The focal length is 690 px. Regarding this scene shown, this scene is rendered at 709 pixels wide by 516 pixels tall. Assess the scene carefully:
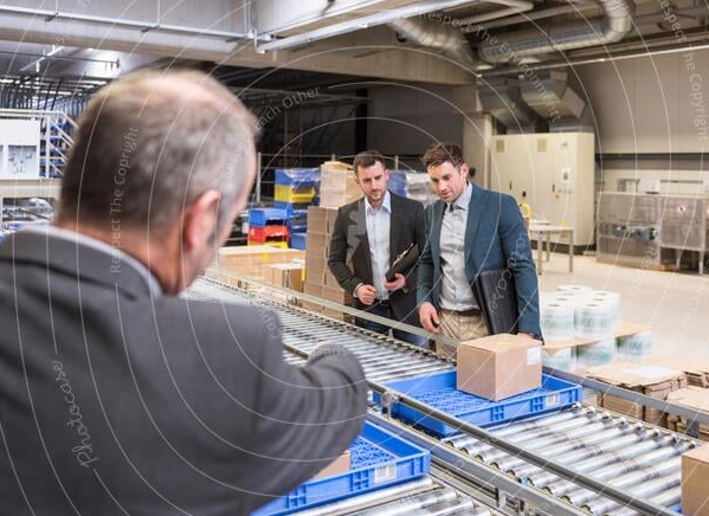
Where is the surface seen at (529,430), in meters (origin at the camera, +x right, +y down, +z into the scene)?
(0.46, 0.45, 1.79)

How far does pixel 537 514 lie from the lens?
136cm

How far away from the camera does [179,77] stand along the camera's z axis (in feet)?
2.88

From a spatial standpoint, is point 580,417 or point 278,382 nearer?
point 278,382

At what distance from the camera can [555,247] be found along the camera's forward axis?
11.5m

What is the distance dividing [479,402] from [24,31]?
6.65 meters

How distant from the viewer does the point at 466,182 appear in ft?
9.65

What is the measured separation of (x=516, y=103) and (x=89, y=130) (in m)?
11.5

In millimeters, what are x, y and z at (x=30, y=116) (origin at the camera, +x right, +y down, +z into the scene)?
(-1525, -665, 3237)

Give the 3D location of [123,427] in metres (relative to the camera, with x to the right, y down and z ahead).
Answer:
(-0.26, 0.19, 0.78)

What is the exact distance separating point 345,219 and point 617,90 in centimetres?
883

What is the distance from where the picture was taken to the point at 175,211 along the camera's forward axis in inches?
32.8

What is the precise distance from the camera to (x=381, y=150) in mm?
14883

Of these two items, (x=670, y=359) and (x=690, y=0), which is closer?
(x=670, y=359)

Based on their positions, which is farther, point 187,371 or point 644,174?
point 644,174

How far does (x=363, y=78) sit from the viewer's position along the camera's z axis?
13.4 m

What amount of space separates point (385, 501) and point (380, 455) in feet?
0.44

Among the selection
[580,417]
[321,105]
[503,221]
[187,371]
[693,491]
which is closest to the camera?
[187,371]

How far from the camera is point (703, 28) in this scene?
8684 millimetres

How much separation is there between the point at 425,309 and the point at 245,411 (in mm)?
2180

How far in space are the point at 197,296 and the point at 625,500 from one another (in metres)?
2.11

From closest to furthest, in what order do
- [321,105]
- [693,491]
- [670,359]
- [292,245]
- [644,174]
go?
[693,491] → [670,359] → [292,245] → [644,174] → [321,105]

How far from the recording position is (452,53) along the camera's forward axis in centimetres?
938
